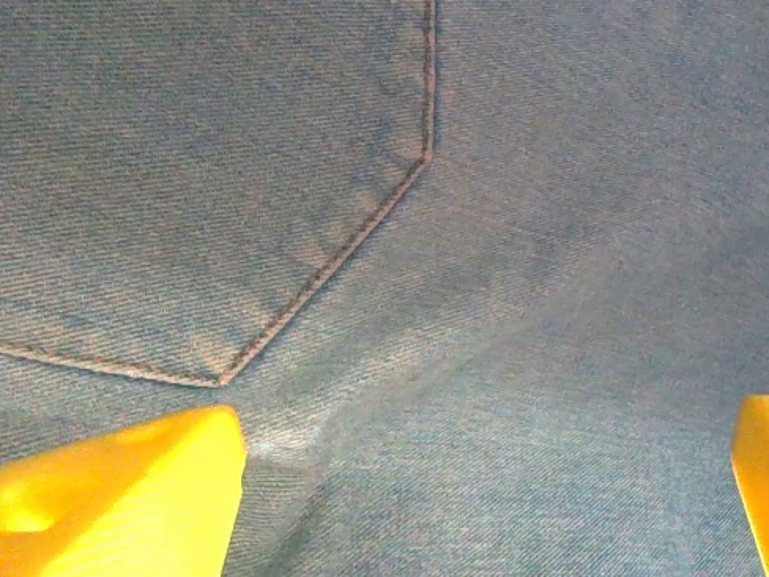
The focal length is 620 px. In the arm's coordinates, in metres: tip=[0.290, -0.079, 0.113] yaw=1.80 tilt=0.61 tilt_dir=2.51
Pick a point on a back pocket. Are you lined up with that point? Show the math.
Back pocket: pixel (183, 90)
Spot straight below the gripper: (325, 304)
Gap right in the picture: about -0.035 m
Gap up in the picture: about 0.060 m
Picture right, in the arm's axes = (cos(yaw), sin(yaw)) = (cos(1.80), sin(1.80)) = (-0.227, 0.974)
Picture up, in the arm's axes = (-sin(yaw), cos(yaw)) = (-0.974, -0.227)
Move = gap right * picture right + gap up * picture up = -0.035 * (-0.227, 0.974) + 0.060 * (-0.974, -0.227) = (-0.050, -0.048) m
Goal = tip + move = (0.290, -0.079) + (-0.050, -0.048) = (0.240, -0.127) m
Length of the move = sqrt((-0.050)^2 + (-0.048)^2) = 0.069 m
Lined up (within 0.02 m)? 0.069 >= 0.02, so no
